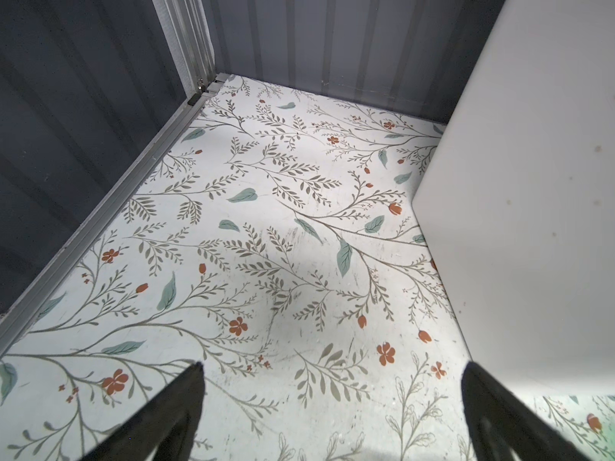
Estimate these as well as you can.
> What's the depth of point [547, 222] in this frame (centimetres)?
13
> distance the bin seen at [561, 199] and point [489, 166]
Report lengths in centimetres.
5
> Measure how far point [403, 331] and point [485, 351] are from each other. Report lengths in centimetres.
6
> How much further from the camera does point [213, 243] appear to be than point [403, 331] (centimetres)?
4
> How far away does the bin seen at [561, 199] sit from the point where this was shot (centimetres)?
12
> Which one is closer up, point [489, 166] or point [292, 273]?
point [489, 166]
> I want to know how far point [54, 430] is from the camera. Report lengths in centimetres.
19
